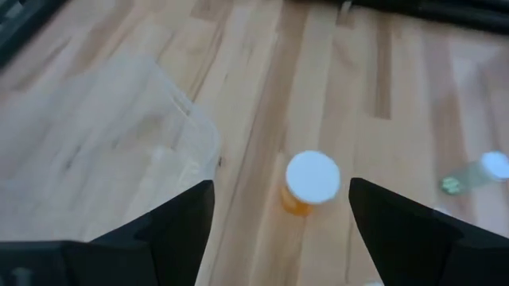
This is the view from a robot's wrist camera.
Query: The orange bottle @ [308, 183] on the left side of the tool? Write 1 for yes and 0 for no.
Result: 0
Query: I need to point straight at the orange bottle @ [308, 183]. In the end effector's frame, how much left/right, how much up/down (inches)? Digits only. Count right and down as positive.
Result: 1.3, 1.8
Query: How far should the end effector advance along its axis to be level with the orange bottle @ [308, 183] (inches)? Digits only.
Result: 3.6
